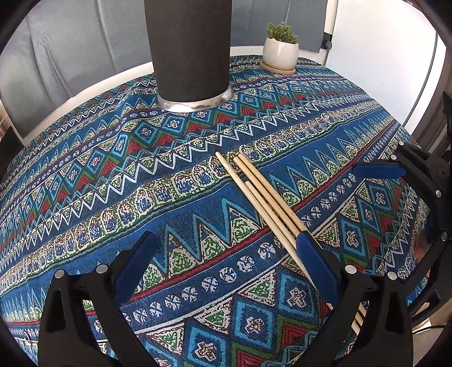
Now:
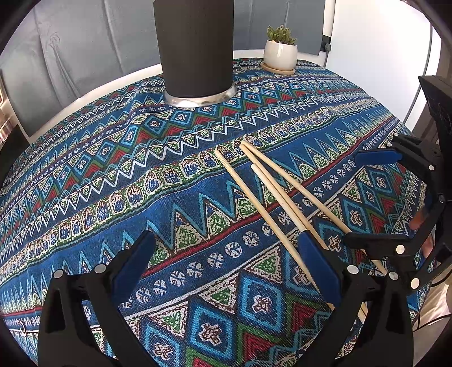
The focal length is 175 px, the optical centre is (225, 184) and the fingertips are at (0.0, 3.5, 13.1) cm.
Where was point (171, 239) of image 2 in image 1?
[164, 263]
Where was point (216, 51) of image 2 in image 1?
[211, 51]
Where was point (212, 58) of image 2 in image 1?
[207, 59]
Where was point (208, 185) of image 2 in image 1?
[203, 206]
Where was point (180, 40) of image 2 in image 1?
[172, 40]
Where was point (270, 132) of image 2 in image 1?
[267, 143]
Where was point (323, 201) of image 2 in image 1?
[320, 222]
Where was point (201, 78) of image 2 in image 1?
[195, 80]
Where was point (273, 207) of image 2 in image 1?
[269, 228]
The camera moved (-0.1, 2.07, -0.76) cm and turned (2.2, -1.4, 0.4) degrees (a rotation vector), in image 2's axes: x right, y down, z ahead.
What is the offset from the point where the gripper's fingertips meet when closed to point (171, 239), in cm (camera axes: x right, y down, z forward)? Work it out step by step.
In image 1: (164, 263)
Lens distortion: too large to triangulate
Estimated depth ~ 11.4 cm
Right of the camera ~ -3.8 cm
Down from the camera ~ 3.9 cm
From the fingertips = (right, down, depth) - fingertips = (-3.8, 3.9, 11.4) - (0.0, 3.5, 13.1) = (-3.8, 0.4, -1.7) cm
Would the fingertips close on that exact spot? maybe
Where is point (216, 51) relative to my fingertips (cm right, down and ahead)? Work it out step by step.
In image 1: (211, 51)
Lens distortion: too large to triangulate
Estimated depth ~ 17.2 cm
Right of the camera ~ -1.1 cm
Down from the camera ~ -16.7 cm
From the fingertips = (right, down, depth) - fingertips = (-1.1, -16.7, 17.2) - (0.0, 3.5, 13.1) = (-1.1, -20.2, 4.1) cm
Would the fingertips close on that exact spot? no
